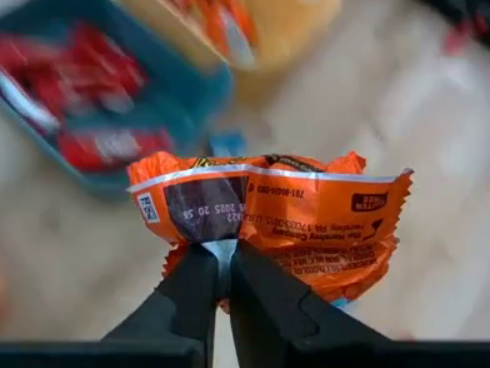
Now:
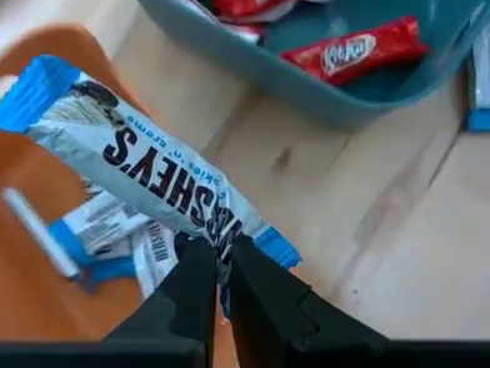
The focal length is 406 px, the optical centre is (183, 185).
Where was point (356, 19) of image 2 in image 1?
[138, 127]
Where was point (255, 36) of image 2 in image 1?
[57, 124]
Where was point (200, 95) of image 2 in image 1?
[3, 153]
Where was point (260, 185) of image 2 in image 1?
[27, 235]
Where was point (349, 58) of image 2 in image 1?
[116, 152]
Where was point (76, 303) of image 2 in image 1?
out of view
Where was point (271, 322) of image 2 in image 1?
on the gripper
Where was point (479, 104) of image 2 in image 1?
hidden
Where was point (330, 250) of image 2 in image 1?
[67, 299]
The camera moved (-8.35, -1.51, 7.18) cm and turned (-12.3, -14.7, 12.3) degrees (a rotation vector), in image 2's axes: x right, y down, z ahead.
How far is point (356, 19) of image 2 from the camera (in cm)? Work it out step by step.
In image 1: (138, 127)
Lens distortion: small
Without the rotation = (138, 127) rotated by (12.3, 14.7, -12.3) degrees = (221, 34)
Shift in x = 221 − 356 = -135 px
Pixels from centre = 221 − 183 = 38 px
Depth = (focal length × move right − pixels from centre × move ahead) / shift = (406 × (-8.35) − 38 × 7.18) / (-135) = (-3390.1 − 272.84) / (-135) = -3662.94 / (-135) = 27.1 cm
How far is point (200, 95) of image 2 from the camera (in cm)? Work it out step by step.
In image 1: (3, 153)
Lens distortion: small
Without the rotation = (3, 153) rotated by (12.3, 14.7, -12.3) degrees = (102, 96)
Shift in x = 102 − 200 = -98 px
Pixels from centre = 102 − 183 = -81 px
Depth = (focal length × move right − pixels from centre × move ahead) / shift = (406 × (-8.35) − (-81) × 7.18) / (-98) = (-3390.1 − (-581.58)) / (-98) = -2808.52 / (-98) = 28.7 cm
